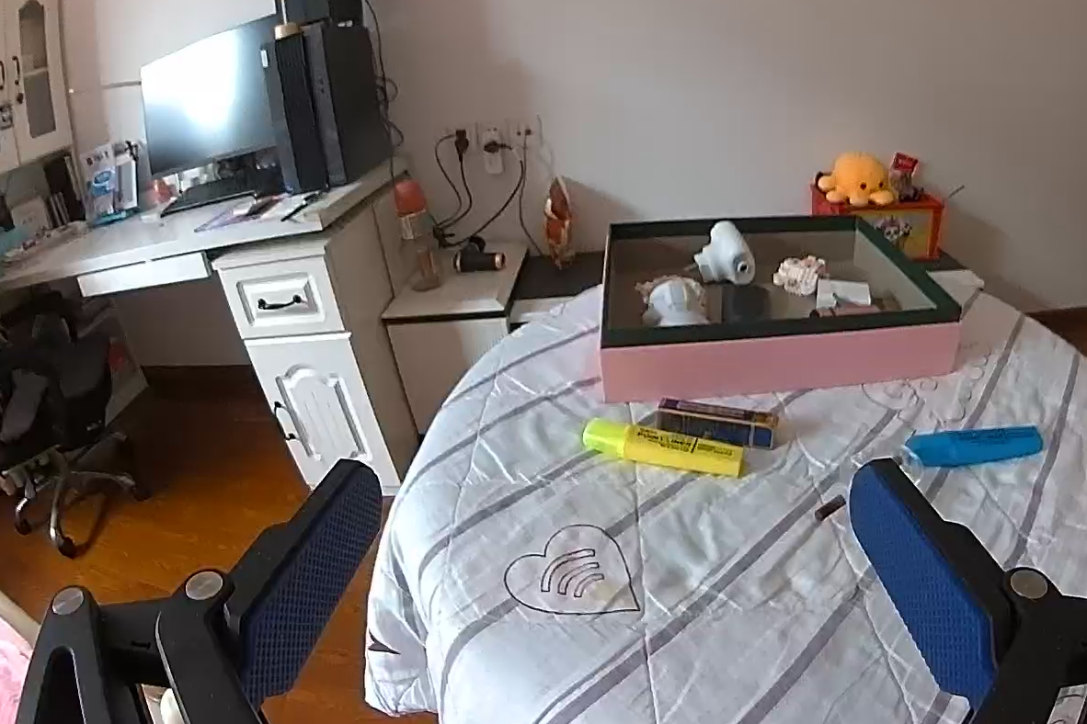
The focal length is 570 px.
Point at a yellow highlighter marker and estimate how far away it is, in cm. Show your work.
Location: (616, 440)
Edges: (584, 433), (743, 464)
Size in pixels = √((743 − 584)² + (464 − 433)²) = 162 px
True size ≈ 10.2 cm
Distance from the camera = focal length × true size / size in pixels = 570 × 10.2 / 162 = 35.9 cm
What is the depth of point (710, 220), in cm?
58.5
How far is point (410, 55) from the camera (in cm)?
131.4
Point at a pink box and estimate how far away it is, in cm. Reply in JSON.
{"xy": [764, 340], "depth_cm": 38.1}
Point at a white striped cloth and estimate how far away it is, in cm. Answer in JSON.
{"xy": [672, 676], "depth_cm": 20.5}
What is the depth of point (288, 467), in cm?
135.3
